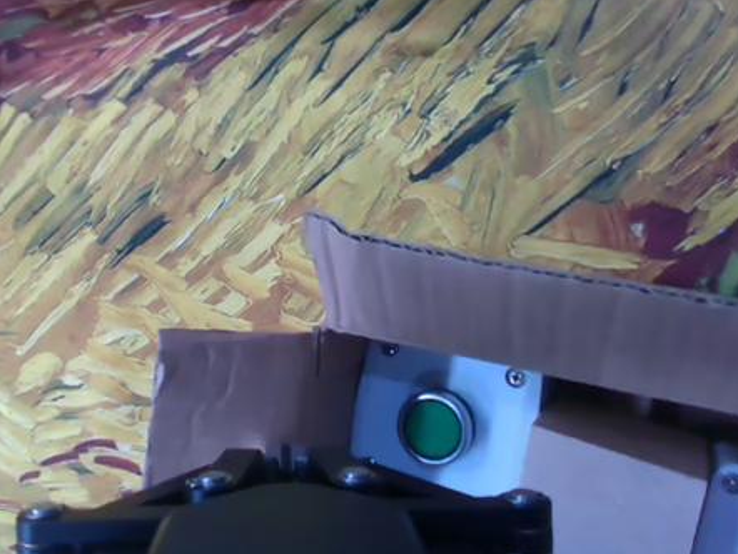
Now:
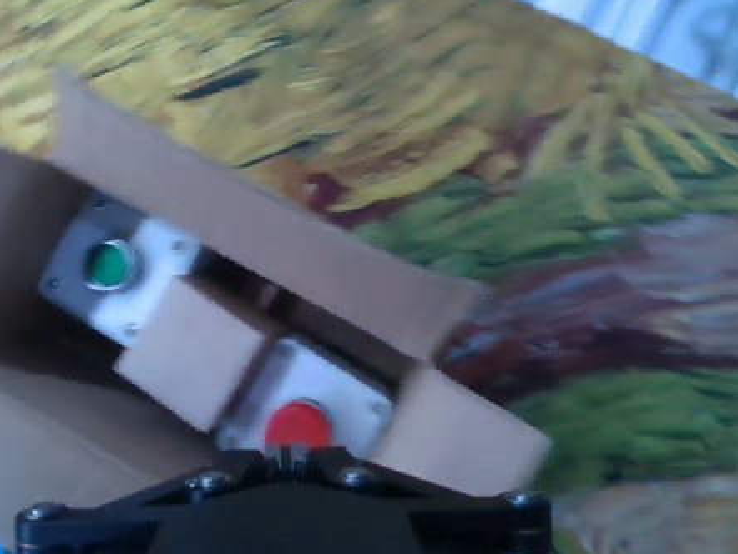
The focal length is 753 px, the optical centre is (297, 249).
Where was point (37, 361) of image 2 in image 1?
out of view
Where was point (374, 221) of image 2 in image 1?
out of view
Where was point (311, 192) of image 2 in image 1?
[641, 234]
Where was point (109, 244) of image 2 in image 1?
[426, 399]
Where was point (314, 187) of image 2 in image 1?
[643, 226]
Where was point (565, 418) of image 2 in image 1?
out of view
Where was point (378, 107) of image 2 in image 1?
[693, 92]
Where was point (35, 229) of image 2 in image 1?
[330, 413]
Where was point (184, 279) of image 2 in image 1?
[544, 424]
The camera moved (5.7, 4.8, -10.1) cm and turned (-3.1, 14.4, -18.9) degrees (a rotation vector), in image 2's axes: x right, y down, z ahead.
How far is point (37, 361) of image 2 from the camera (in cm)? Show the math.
Same point in image 1: out of view, so can't triangulate
Depth by eye ≈ 42.8 cm
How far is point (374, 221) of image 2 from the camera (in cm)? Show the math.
Same point in image 1: out of view, so can't triangulate
Depth by eye ≈ 48.3 cm
